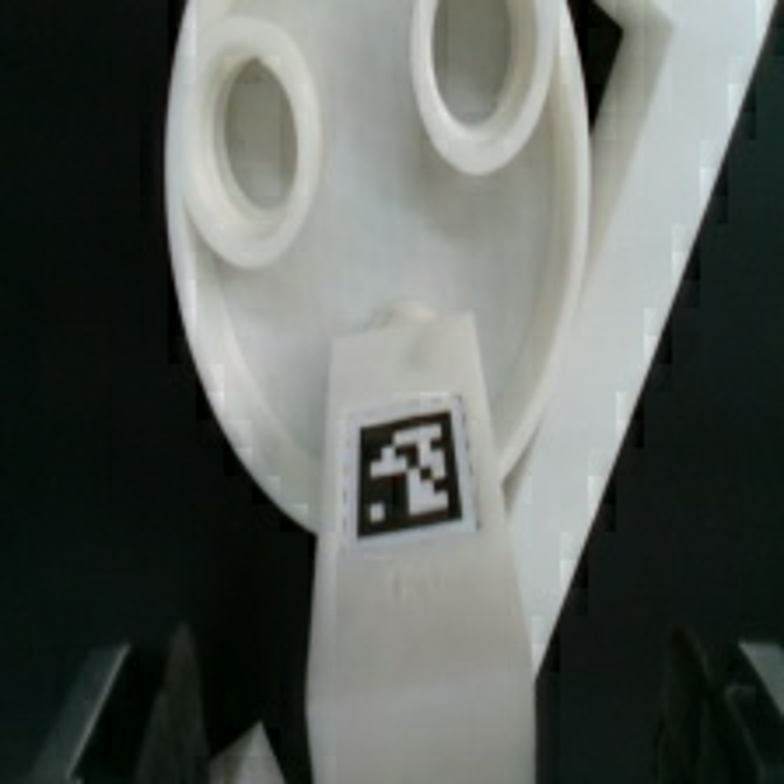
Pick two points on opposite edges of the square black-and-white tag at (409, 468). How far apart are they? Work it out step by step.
True size ≈ 2.5 cm
Opposite edges: (343, 474), (465, 463)
Apparent size = sqrt((465 - 343)^2 + (474 - 463)^2) = 122 px
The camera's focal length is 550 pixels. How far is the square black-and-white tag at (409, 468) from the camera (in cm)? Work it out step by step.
Depth = focal length * true size / apparent size = 550 * 2.5 / 122 = 11.3 cm
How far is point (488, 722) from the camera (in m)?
0.087
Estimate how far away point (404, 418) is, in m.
0.120
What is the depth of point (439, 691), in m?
0.087
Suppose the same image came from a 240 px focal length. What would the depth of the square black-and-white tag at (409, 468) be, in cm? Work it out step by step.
Depth = focal length * true size / apparent size = 240 * 2.5 / 122 = 4.9 cm
